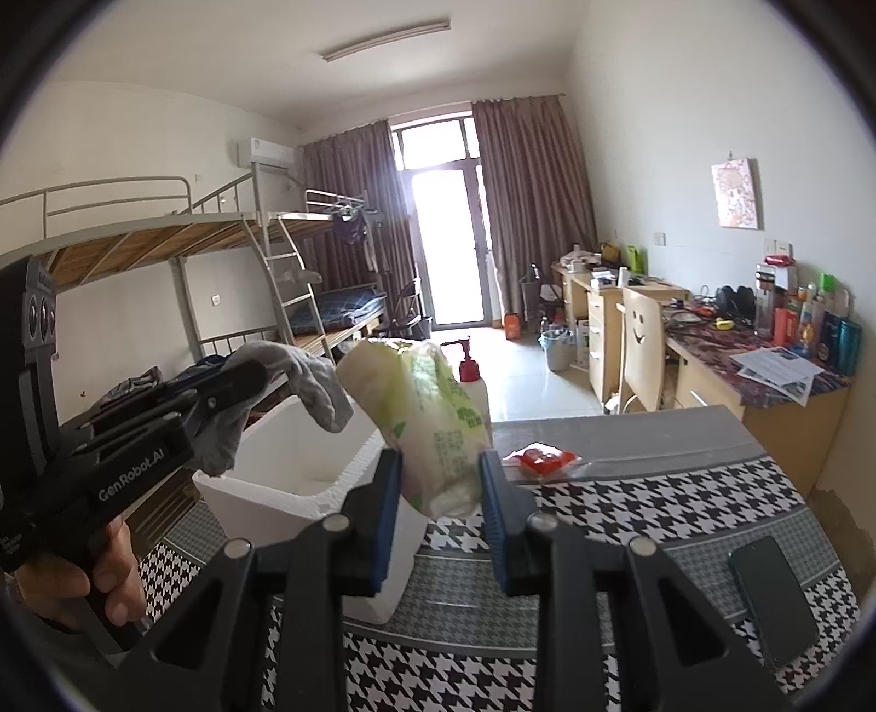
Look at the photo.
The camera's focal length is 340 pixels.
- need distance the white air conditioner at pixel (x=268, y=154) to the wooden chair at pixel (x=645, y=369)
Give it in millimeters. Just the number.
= 3845
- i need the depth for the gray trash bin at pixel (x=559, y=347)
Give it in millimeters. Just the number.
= 2526
